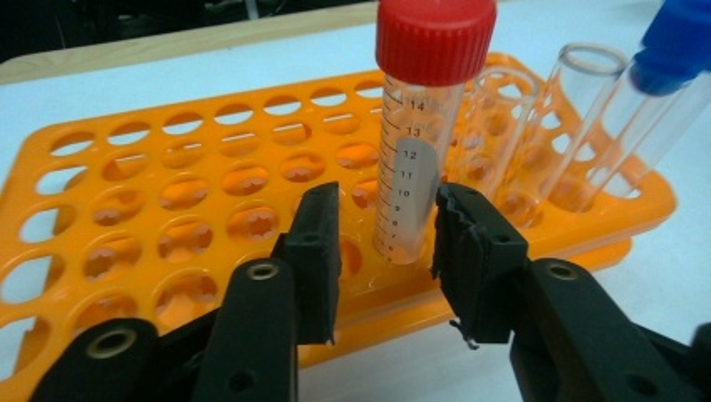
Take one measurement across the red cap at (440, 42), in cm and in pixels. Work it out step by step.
Real span ≈ 2.0 cm
Edges: (376, 42), (488, 42)
Apparent span = 488 - 376 = 112 px
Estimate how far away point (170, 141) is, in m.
0.155
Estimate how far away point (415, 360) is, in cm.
14.2
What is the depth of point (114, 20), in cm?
156.4
